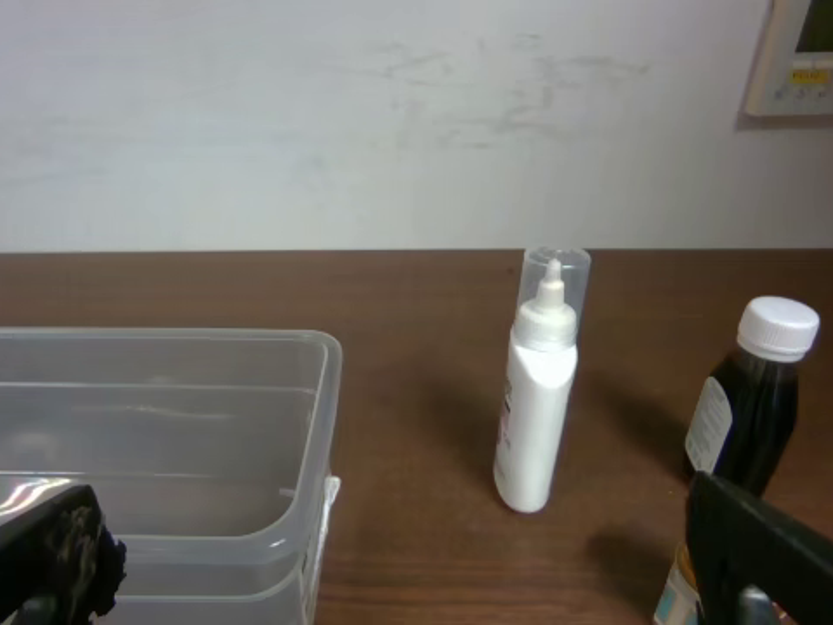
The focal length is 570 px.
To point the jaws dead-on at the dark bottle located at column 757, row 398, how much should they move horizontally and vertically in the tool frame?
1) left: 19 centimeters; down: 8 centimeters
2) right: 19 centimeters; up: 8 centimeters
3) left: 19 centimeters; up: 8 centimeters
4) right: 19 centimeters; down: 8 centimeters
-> 4)
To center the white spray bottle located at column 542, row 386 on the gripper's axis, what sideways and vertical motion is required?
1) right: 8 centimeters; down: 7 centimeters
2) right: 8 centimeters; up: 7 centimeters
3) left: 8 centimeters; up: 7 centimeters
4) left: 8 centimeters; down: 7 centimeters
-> 1)
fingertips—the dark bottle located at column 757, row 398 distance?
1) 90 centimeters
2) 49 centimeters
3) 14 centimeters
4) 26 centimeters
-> 4)
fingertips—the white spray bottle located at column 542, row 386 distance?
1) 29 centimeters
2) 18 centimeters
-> 2)
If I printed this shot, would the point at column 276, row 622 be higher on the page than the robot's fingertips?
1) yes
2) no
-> 2)
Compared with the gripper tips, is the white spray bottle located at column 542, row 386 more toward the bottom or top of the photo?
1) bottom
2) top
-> 2)
